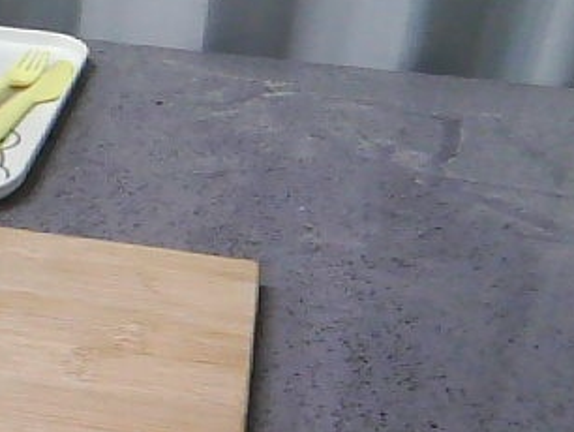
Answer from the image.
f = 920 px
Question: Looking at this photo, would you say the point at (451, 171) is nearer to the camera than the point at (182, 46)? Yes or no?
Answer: yes

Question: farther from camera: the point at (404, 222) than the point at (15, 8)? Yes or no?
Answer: no

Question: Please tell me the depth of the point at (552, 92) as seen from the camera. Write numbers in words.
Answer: thirty inches

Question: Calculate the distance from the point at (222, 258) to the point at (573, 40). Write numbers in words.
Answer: seventeen inches

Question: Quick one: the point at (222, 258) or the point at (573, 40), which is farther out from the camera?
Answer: the point at (573, 40)

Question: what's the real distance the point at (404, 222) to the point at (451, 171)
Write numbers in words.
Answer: three inches

